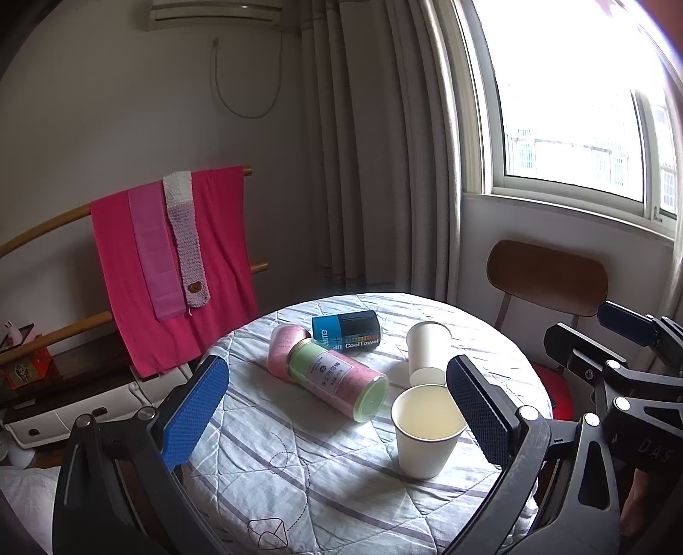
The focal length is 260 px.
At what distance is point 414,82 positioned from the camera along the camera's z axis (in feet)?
2.361

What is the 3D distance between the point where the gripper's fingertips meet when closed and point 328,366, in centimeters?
19.0

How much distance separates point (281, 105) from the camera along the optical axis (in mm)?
1312

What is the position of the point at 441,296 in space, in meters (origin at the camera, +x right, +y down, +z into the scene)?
(0.414, 0.061, 0.968)

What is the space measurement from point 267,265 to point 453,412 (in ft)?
3.540

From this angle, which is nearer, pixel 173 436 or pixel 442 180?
pixel 173 436

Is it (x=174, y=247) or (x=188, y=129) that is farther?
(x=188, y=129)

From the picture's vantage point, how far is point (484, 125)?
73.2 cm

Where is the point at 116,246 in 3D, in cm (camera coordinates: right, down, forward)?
(-86.4, -13.9, 76.4)

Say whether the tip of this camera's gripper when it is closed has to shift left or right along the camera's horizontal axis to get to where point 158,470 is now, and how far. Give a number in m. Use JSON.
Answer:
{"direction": "left", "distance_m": 0.045}

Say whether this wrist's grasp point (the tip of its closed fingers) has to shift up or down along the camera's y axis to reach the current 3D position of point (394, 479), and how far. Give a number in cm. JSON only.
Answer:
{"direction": "down", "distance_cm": 16.6}

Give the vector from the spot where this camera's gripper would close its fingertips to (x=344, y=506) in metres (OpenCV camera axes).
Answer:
(0.009, 0.180, 0.052)

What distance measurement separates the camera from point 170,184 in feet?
2.814

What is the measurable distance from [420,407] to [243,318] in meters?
1.060

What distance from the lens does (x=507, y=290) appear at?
0.734 m

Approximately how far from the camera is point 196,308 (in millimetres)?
1005

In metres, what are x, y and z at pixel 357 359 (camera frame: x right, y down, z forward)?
(0.035, 0.125, 0.408)

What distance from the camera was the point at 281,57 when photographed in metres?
1.213

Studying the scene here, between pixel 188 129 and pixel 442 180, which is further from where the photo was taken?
pixel 188 129

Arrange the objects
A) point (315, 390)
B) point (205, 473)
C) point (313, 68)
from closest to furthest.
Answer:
point (205, 473)
point (315, 390)
point (313, 68)

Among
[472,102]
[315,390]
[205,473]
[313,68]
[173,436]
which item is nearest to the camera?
[173,436]

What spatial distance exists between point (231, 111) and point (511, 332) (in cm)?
169.1

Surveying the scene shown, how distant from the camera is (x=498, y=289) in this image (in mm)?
829

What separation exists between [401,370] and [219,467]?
0.931 feet

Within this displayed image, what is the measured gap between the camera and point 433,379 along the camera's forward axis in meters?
0.307

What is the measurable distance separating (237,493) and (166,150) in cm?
141.2

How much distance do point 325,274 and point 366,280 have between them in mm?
351
